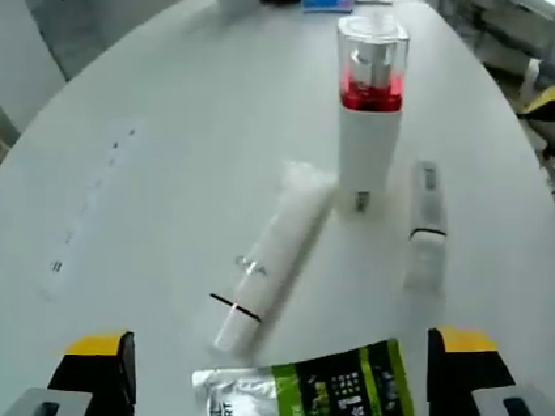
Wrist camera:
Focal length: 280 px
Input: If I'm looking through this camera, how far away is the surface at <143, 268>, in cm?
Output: Close to 24.4 centimeters.
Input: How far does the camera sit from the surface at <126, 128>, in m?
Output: The camera is 0.391 meters from the surface at <126, 128>.
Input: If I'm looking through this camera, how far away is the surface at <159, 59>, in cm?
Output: 55.2 centimeters.
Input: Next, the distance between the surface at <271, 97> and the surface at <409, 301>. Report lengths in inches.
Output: The distance is about 12.2 inches.
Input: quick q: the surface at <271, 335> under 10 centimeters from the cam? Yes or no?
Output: no
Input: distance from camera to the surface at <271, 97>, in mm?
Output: Somewhere near 370 millimeters.
